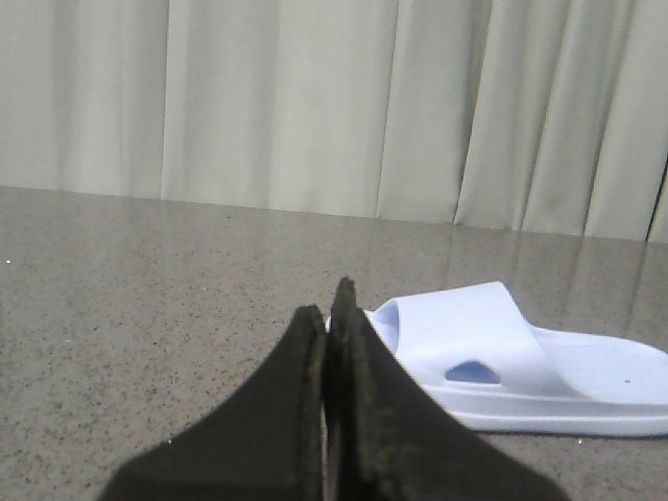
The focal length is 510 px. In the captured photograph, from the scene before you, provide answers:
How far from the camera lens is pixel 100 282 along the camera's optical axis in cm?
44.8

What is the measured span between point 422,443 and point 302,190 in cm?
68.7

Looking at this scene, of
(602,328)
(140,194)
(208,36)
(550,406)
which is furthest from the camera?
(140,194)

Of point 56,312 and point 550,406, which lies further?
point 56,312

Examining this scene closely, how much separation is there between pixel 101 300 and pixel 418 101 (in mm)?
481

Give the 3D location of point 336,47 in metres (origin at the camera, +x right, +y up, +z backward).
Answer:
(0.002, 0.242, -0.691)

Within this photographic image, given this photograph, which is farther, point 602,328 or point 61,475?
point 602,328

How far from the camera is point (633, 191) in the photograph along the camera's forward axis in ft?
2.45

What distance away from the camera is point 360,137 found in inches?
28.44

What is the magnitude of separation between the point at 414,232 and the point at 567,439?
16.87 inches

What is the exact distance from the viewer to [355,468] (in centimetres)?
6.7

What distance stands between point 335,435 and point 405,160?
650mm

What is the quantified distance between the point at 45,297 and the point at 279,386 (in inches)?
15.55

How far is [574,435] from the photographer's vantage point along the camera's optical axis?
301 mm

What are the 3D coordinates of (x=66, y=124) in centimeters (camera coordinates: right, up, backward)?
(-37.2, 14.2, -71.4)

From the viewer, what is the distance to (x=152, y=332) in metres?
0.37

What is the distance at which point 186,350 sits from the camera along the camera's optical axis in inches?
13.77

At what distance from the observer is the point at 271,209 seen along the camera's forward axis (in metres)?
0.76

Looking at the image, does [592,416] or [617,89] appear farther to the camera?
[617,89]

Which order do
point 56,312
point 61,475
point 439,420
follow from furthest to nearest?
point 56,312
point 61,475
point 439,420

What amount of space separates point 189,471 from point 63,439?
9.71 inches

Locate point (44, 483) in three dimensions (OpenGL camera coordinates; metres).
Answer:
(-0.129, -0.114, -0.229)

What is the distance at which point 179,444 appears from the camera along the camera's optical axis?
63 mm
